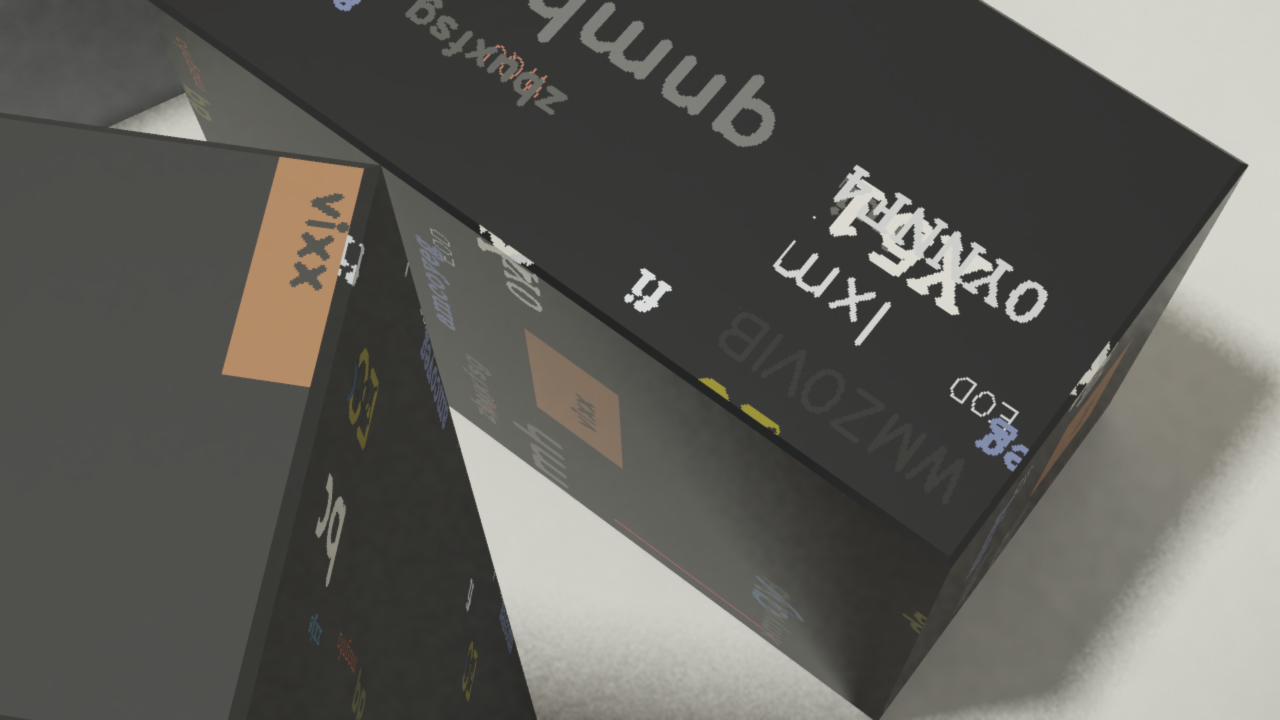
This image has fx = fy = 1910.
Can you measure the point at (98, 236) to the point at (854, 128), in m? roughly 0.127 m
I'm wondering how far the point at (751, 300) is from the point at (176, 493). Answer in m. That's roughly 0.116 m.
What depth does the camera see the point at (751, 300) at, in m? Looks like 0.219 m.
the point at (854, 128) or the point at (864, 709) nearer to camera The point at (854, 128), by the look of it.
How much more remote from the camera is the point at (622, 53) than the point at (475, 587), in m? The point at (622, 53) sits 0.044 m further back.
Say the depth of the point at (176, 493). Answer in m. It's roughly 0.111 m from the lens.
